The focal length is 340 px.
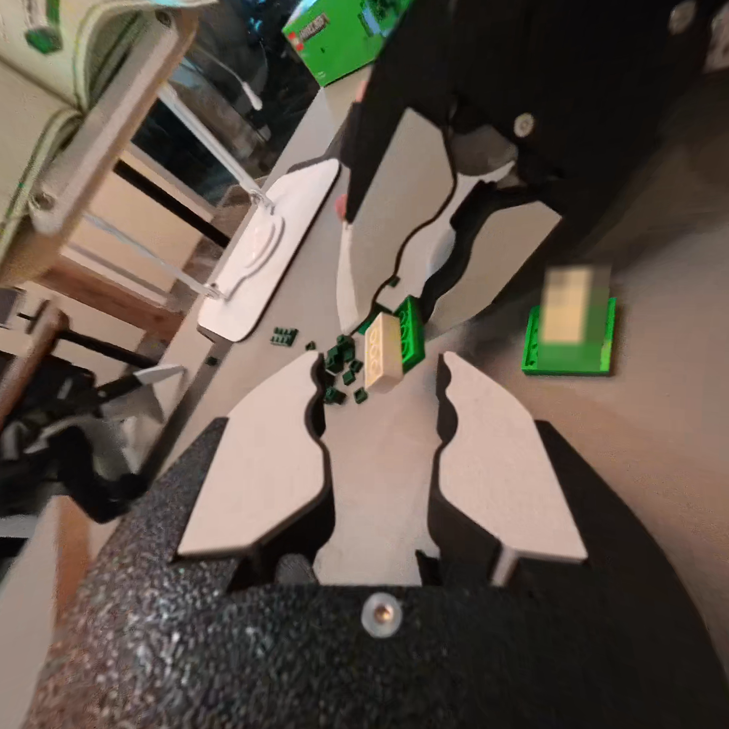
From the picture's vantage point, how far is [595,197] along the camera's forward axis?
12.0 centimetres

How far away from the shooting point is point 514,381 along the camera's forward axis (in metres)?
0.152

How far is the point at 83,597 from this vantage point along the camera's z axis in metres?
0.055

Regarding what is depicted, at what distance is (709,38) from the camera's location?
0.307ft

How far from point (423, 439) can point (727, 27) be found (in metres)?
0.198

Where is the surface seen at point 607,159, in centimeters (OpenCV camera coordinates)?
(8.1, -6.7, 11.2)

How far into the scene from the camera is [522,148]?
0.378 feet

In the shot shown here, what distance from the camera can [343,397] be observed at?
0.219m

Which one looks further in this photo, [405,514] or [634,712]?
[405,514]

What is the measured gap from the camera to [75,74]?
254mm

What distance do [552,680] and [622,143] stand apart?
143mm

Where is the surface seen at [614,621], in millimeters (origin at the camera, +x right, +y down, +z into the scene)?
(39, 40, 49)

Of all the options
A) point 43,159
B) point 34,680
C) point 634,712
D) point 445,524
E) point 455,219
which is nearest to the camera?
point 634,712

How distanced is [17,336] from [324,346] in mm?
3314

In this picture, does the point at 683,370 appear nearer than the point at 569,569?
No

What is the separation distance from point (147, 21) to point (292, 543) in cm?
42.2

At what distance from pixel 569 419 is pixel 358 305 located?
3.89 inches

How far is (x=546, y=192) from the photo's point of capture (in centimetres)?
12.1

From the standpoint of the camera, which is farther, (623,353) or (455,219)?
(455,219)

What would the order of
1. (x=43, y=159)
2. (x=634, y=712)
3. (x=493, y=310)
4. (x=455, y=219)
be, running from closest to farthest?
(x=634, y=712) < (x=455, y=219) < (x=493, y=310) < (x=43, y=159)

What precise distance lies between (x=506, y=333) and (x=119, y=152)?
34.7cm

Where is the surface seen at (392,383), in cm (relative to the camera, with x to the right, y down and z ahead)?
(1.3, 0.8, 14.1)

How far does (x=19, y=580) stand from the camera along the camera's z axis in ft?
1.353
